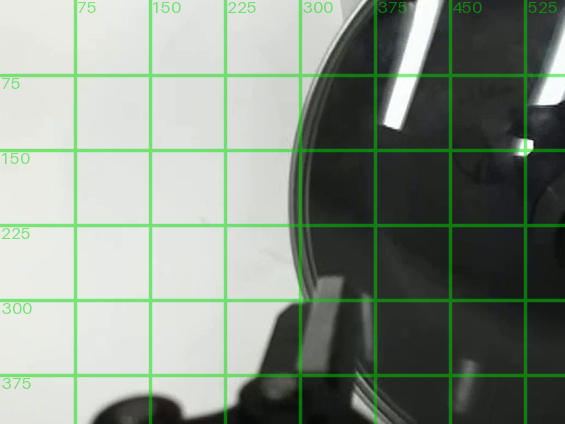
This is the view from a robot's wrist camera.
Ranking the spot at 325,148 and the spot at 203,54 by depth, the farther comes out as the spot at 203,54.
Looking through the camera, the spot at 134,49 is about 0.464 metres away.
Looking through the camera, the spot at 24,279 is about 0.510 metres away.
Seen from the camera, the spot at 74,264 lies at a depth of 0.498 metres.
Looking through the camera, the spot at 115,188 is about 0.483 metres away.
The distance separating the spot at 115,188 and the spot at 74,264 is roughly 0.054 metres.
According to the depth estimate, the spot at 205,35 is 0.451 metres from the camera.
